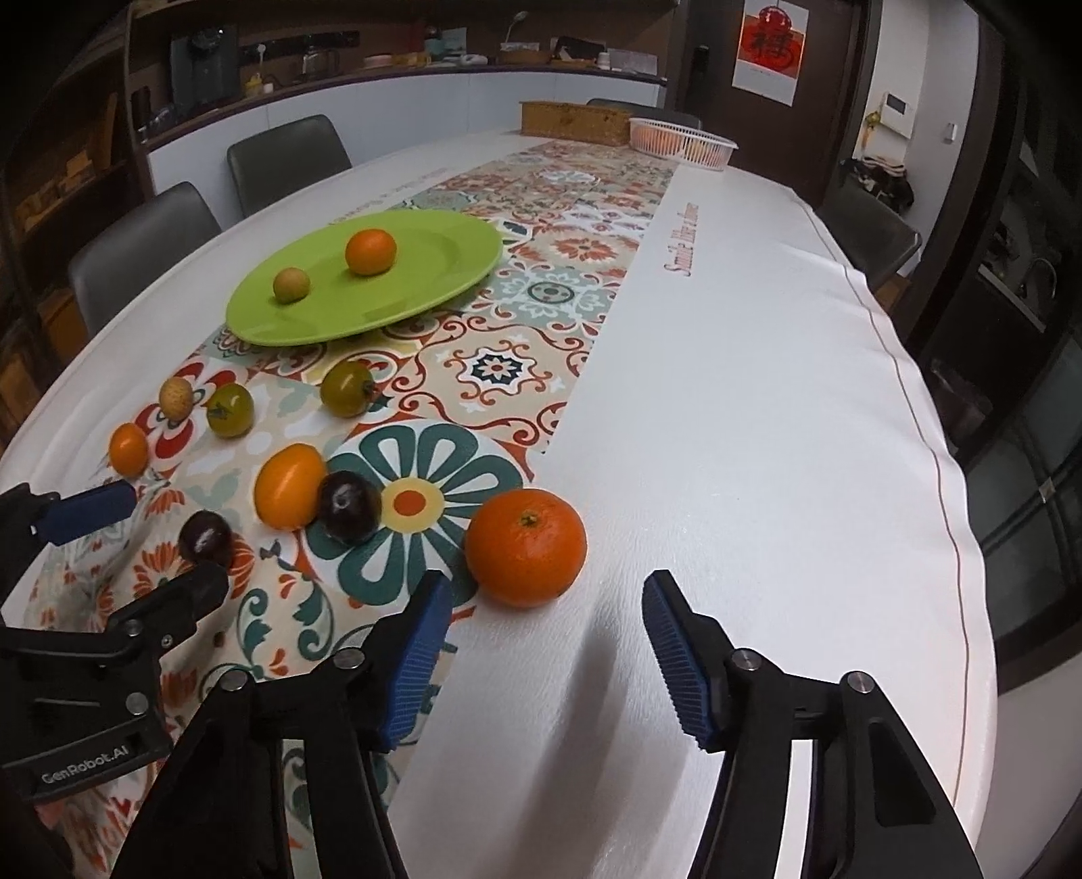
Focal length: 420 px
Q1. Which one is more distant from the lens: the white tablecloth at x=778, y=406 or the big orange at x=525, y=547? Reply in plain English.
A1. For the white tablecloth at x=778, y=406 versus the big orange at x=525, y=547, the deeper object is the white tablecloth.

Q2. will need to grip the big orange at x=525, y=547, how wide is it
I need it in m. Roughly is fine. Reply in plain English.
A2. A grasp on the big orange at x=525, y=547 requires a jaw opening of about 0.04 meters.

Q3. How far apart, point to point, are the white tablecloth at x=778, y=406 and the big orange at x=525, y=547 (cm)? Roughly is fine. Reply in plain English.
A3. The white tablecloth at x=778, y=406 and the big orange at x=525, y=547 sit about 18 centimeters from each other.

